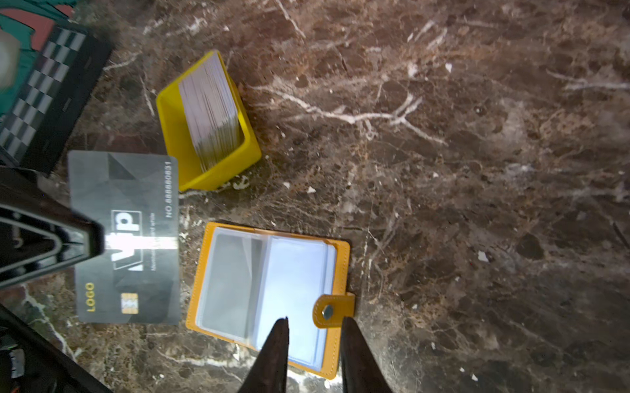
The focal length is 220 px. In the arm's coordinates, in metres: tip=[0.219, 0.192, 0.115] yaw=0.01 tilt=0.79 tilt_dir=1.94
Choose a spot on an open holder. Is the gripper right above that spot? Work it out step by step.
Open holder: pixel (342, 265)
Going straight down, the gripper lands at: (346, 301)
Offset right in the image ≈ -0.006 m
Offset up in the image ≈ 0.025 m
Image right, in the arm's axes = (cos(yaw), sin(yaw)) = (cos(0.01), sin(0.01)) = (1.000, 0.010)
Image up, in the arm's axes = (-sin(yaw), cos(yaw)) = (-0.010, 1.000)
Move = offset right × image right + offset up × image up = -0.006 × (1.000, 0.010) + 0.025 × (-0.010, 1.000) = (-0.006, 0.025) m
Target = tip + move = (0.219, 0.192) + (-0.006, 0.025) = (0.213, 0.217) m
Distance to move = √((-0.006)² + 0.025²) = 0.026 m
Lined up (within 0.02 m)? 0.026 ≥ 0.02, so no
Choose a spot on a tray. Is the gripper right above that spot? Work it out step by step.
Tray: pixel (170, 136)
Going straight down, the gripper lands at: (346, 301)
Offset right in the image ≈ -0.189 m
Offset up in the image ≈ 0.158 m
Image right, in the arm's axes = (cos(yaw), sin(yaw)) = (cos(0.01), sin(0.01)) = (1.000, 0.010)
Image up, in the arm's axes = (-sin(yaw), cos(yaw)) = (-0.010, 1.000)
Move = offset right × image right + offset up × image up = -0.189 × (1.000, 0.010) + 0.158 × (-0.010, 1.000) = (-0.191, 0.156) m
Target = tip + move = (0.219, 0.192) + (-0.191, 0.156) = (0.028, 0.348) m
Distance to move = √((-0.191)² + 0.156²) = 0.247 m
Lined up (within 0.02 m)? 0.247 ≥ 0.02, so no
